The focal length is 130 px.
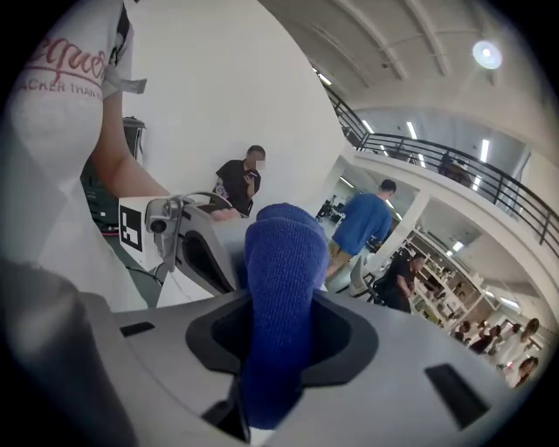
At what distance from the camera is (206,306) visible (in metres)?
0.073

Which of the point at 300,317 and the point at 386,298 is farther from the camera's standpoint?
the point at 386,298

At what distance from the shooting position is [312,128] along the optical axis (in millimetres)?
1559

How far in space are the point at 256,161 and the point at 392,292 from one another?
2550mm

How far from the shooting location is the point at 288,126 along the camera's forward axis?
145.4cm

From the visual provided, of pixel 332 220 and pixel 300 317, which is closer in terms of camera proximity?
pixel 300 317

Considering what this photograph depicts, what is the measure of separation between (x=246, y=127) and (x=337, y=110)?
140.18 inches

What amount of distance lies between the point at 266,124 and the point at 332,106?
3.399 feet

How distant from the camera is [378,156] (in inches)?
111.14

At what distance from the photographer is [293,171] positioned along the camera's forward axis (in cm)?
180.8

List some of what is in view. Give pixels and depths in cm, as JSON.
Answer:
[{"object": "cloth", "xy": [280, 280], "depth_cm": 7.4}]

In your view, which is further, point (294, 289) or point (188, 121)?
point (188, 121)

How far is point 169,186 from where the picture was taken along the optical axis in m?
1.279

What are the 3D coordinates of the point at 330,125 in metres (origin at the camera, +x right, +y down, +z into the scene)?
(0.708, -1.455, 1.605)

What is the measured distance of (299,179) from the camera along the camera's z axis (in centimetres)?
191.1

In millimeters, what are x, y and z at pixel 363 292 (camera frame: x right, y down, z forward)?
(831, 704, 1130)

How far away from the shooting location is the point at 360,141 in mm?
3629

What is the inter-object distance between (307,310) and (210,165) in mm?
1747
